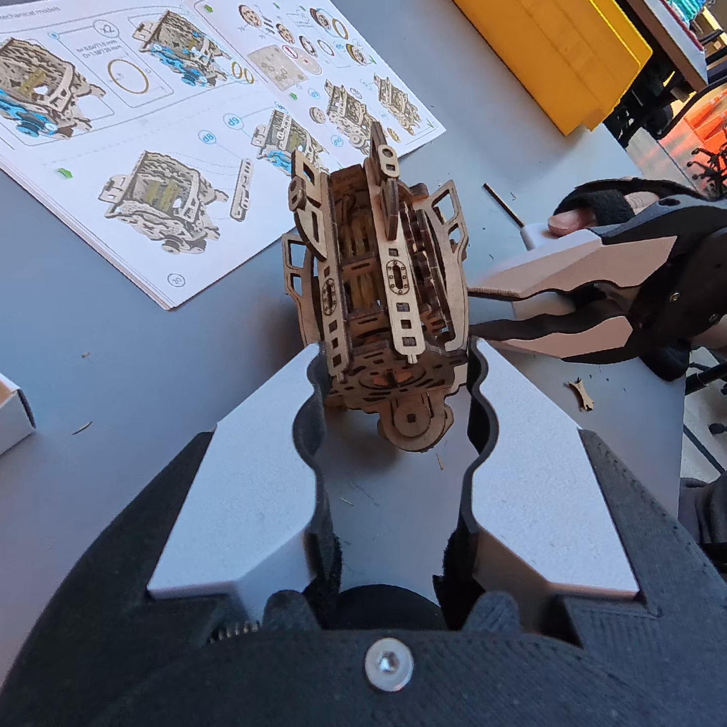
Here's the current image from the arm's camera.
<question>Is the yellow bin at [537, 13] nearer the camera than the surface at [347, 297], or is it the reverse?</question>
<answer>The surface at [347, 297] is closest.</answer>
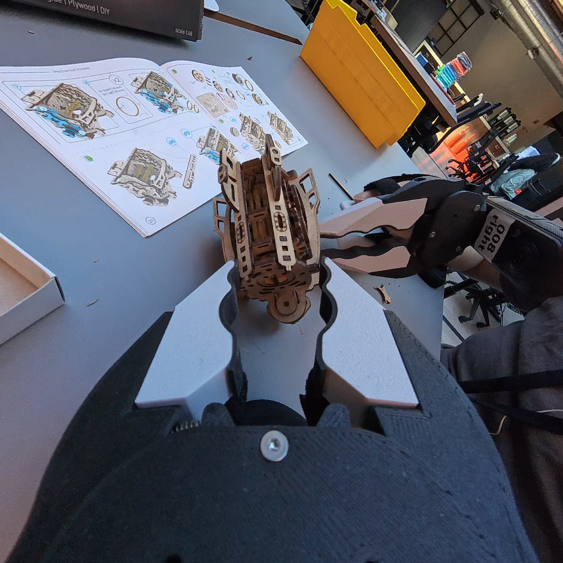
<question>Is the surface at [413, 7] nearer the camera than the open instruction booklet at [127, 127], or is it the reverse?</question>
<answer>The open instruction booklet at [127, 127] is closest.</answer>
